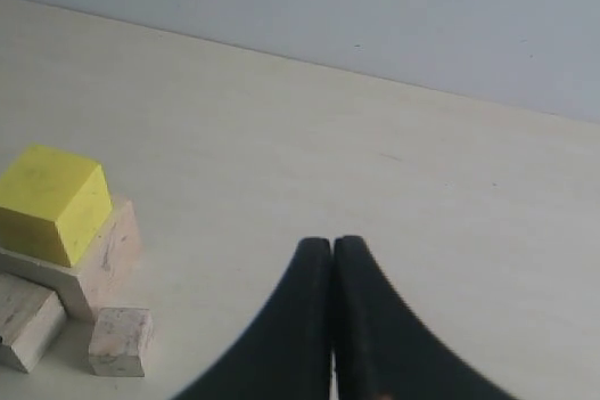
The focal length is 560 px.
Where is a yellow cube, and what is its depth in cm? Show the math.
Position in the image: (47, 206)
Opposite edges: (31, 255), (62, 151)
Size in the image = sqrt((62 - 31)^2 + (255 - 151)^2) = 109 px
True size ≈ 8.2 cm
Distance = focal length * true size / size in the image = 560 * 8.2 / 109 = 42.1 cm
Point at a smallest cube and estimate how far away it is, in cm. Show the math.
Position in the image: (123, 329)
Opposite edges: (121, 308), (121, 376)
Size in the image = 376 - 308 = 68 px
True size ≈ 5.3 cm
Distance = focal length * true size / size in the image = 560 * 5.3 / 68 = 43.6 cm
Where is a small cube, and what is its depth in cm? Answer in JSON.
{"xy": [16, 309], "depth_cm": 44.1}
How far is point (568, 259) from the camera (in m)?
0.57
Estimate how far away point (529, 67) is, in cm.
69.5
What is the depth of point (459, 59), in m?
0.71
